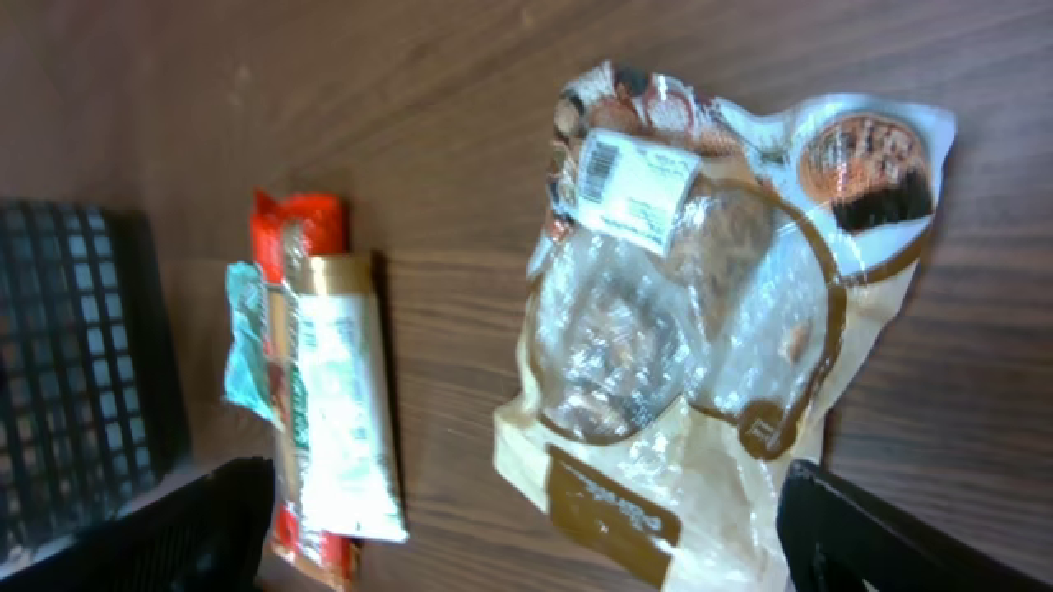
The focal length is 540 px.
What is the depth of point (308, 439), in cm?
39.0
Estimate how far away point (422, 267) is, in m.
0.341
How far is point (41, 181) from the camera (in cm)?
97.8
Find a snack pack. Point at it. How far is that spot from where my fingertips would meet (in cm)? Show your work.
Where the fingertips would meet: at (520, 490), depth ≈ 9.5 cm
Snack pack: at (741, 221), depth ≈ 19.0 cm
Forward = object depth − fingertip depth = 19.0 − 9.5 = 9.5 cm
Right of the fingertips ≈ 7.9 cm
Down from the fingertips ≈ -6.1 cm
Distance = √(forward² + right² + down²) = √(9.5² + 7.9² + (-6.1)²) = 13.8 cm
